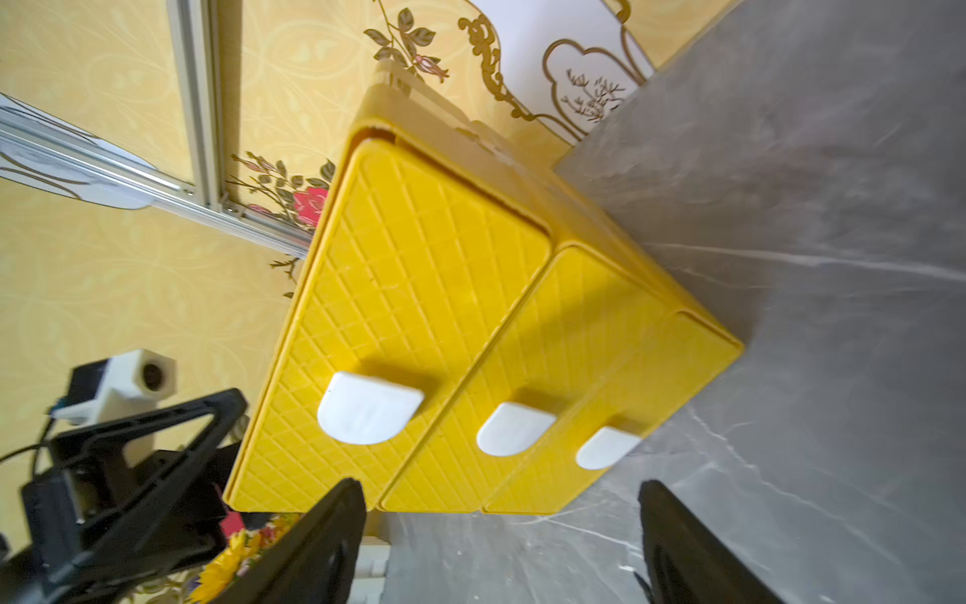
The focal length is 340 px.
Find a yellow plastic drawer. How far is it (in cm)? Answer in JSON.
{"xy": [682, 355], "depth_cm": 17.6}
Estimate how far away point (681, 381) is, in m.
0.19
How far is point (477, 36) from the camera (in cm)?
35.5
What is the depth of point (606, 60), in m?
0.36
